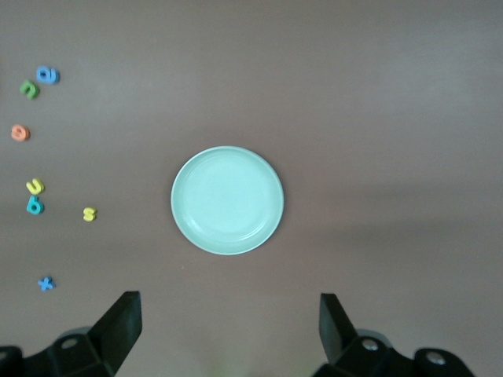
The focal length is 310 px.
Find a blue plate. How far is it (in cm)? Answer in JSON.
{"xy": [228, 192], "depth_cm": 55.6}
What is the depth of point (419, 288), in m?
0.591
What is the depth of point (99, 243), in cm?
58.9
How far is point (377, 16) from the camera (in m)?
0.494
